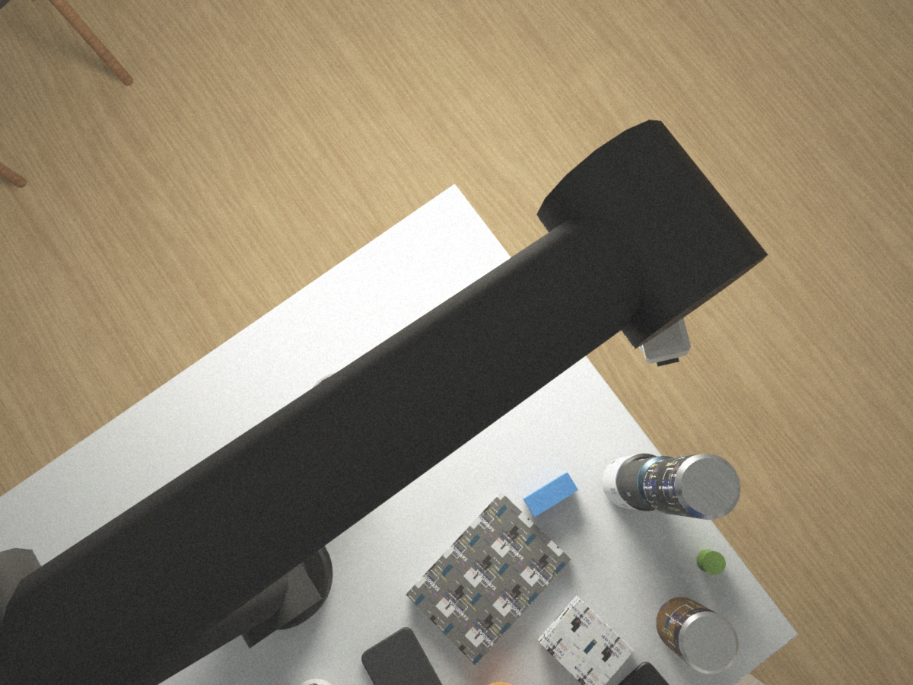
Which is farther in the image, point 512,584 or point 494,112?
point 494,112

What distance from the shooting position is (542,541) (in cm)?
96.6

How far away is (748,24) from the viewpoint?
77.10 inches

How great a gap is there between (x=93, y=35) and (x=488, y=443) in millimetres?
1468

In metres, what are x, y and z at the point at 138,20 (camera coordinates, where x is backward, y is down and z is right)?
(-2.025, -0.863, -0.853)

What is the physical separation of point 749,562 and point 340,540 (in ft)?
3.648

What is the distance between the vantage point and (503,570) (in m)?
0.961

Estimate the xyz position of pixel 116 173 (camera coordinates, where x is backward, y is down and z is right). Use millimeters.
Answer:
(-1944, -435, -875)

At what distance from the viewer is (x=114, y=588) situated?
346 millimetres

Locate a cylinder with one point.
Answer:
[710, 562]

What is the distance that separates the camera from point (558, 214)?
0.457 meters

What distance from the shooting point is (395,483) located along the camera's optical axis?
39.6 cm

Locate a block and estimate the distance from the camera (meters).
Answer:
(550, 494), 0.964 meters

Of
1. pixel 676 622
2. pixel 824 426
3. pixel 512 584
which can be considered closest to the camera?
pixel 676 622

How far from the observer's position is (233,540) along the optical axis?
0.360 m

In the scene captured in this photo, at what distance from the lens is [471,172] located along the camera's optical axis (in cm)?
191.0

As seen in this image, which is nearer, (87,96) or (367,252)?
(367,252)

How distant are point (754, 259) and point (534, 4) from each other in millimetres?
1776

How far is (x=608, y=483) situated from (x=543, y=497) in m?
0.084
